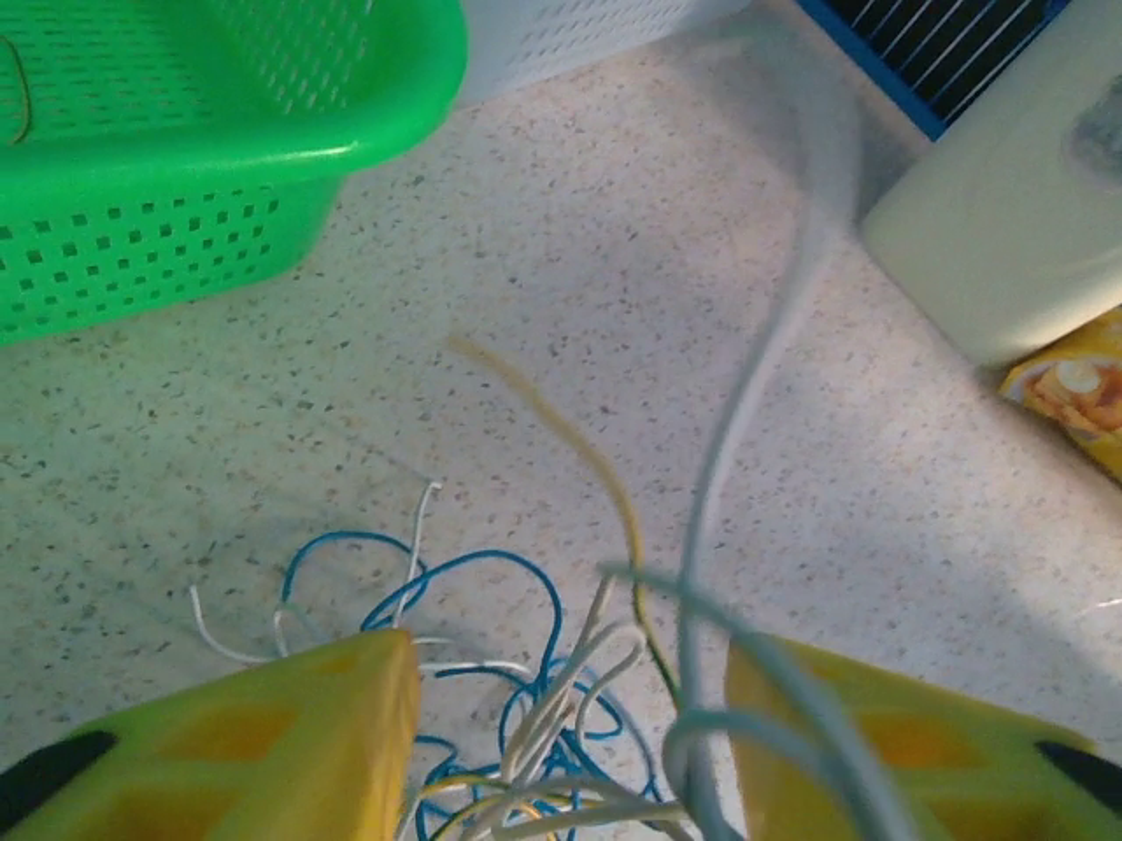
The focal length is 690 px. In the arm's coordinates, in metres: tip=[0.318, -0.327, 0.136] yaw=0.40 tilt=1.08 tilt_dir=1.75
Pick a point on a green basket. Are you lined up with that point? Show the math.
Green basket: pixel (184, 135)
Going straight down, the gripper lands at: (405, 756)
Gap right in the picture ~ -0.078 m
Gap up in the picture ~ 0.103 m
Picture right, in the arm's axes = (cos(yaw), sin(yaw)) = (cos(0.40), sin(0.40)) = (0.921, 0.389)
Picture up, in the arm's axes = (-sin(yaw), cos(yaw)) = (-0.389, 0.921)
Move = gap right * picture right + gap up * picture up = -0.078 * (0.921, 0.389) + 0.103 * (-0.389, 0.921) = (-0.112, 0.065) m
Goal = tip + move = (0.318, -0.327) + (-0.112, 0.065) = (0.206, -0.262) m
Distance to move = sqrt((-0.112)**2 + 0.065**2) = 0.129 m
Lined up (within 0.02 m)? 0.129 >= 0.02, so no
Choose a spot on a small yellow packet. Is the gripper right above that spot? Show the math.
Small yellow packet: pixel (1070, 384)
Going straight down, the gripper lands at: (405, 756)
Gap right in the picture ~ 0.311 m
Gap up in the picture ~ 0.184 m
Picture right, in the arm's axes = (cos(yaw), sin(yaw)) = (cos(0.40), sin(0.40)) = (0.921, 0.389)
Picture up, in the arm's axes = (-sin(yaw), cos(yaw)) = (-0.389, 0.921)
Move = gap right * picture right + gap up * picture up = 0.311 * (0.921, 0.389) + 0.184 * (-0.389, 0.921) = (0.215, 0.290) m
Goal = tip + move = (0.318, -0.327) + (0.215, 0.290) = (0.533, -0.037) m
Distance to move = sqrt(0.215**2 + 0.290**2) = 0.361 m
Lined up (within 0.02 m)? 0.361 >= 0.02, so no
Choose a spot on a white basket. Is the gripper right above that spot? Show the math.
White basket: pixel (528, 42)
Going straight down, the gripper lands at: (405, 756)
Gap right in the picture ~ 0.006 m
Gap up in the picture ~ 0.271 m
Picture right, in the arm's axes = (cos(yaw), sin(yaw)) = (cos(0.40), sin(0.40)) = (0.921, 0.389)
Picture up, in the arm's axes = (-sin(yaw), cos(yaw)) = (-0.389, 0.921)
Move = gap right * picture right + gap up * picture up = 0.006 * (0.921, 0.389) + 0.271 * (-0.389, 0.921) = (-0.100, 0.252) m
Goal = tip + move = (0.318, -0.327) + (-0.100, 0.252) = (0.218, -0.075) m
Distance to move = sqrt((-0.100)**2 + 0.252**2) = 0.271 m
Lined up (within 0.02 m)? 0.271 >= 0.02, so no
